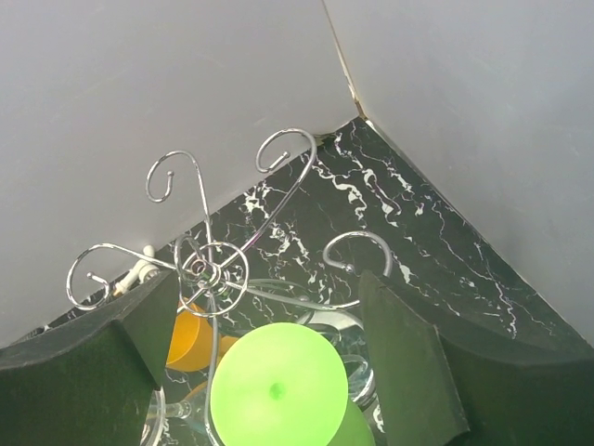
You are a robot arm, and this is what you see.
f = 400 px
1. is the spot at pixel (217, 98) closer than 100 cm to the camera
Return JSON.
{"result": true}
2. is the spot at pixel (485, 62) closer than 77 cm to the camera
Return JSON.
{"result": true}
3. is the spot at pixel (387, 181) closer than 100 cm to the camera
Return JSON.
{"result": true}
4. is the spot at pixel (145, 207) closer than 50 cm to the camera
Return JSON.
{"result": false}
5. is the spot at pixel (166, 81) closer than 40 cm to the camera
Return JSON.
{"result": false}
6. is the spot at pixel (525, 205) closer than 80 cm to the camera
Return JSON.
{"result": true}
